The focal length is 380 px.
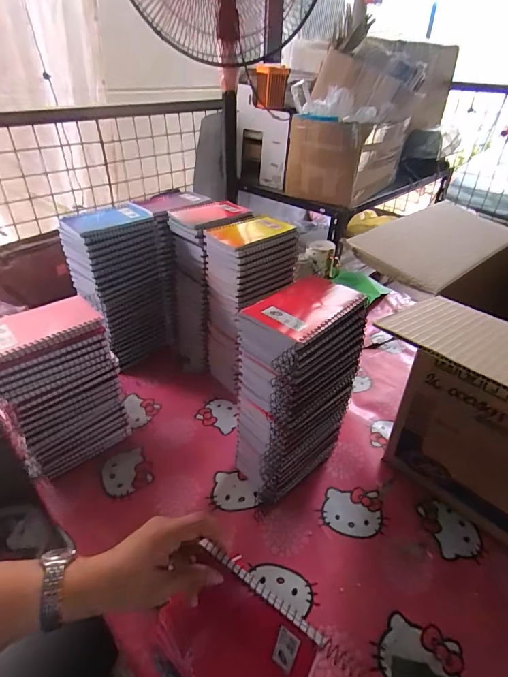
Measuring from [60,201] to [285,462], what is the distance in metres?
0.949

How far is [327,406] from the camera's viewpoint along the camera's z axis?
1.626 feet

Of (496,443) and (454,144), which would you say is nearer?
(496,443)

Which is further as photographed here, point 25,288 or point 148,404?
point 25,288

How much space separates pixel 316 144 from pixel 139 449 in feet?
2.921

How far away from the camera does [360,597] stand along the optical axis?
1.457 ft

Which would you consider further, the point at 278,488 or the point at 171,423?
the point at 171,423

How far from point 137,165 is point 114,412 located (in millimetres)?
858

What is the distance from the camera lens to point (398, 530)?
0.503 metres

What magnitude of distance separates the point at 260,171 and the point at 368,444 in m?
0.967

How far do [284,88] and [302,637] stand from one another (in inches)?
52.87

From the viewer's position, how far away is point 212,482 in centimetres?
56.5

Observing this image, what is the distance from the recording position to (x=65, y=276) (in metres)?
0.918

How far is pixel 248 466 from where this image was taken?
565mm

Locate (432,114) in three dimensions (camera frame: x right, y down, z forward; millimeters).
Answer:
(712, -894, 1525)

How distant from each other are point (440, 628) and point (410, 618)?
31 millimetres

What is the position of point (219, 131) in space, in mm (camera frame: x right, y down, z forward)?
(-113, -679, 1257)

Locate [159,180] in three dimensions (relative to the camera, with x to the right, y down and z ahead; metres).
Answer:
(-0.298, -0.495, 1.201)

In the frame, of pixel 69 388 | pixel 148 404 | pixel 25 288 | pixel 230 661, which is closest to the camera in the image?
pixel 230 661

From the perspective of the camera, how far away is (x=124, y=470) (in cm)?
57.0

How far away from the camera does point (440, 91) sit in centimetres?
147.2

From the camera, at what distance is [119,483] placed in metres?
0.555

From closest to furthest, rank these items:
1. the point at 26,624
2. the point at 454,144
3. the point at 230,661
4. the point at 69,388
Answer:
the point at 26,624 < the point at 230,661 < the point at 69,388 < the point at 454,144
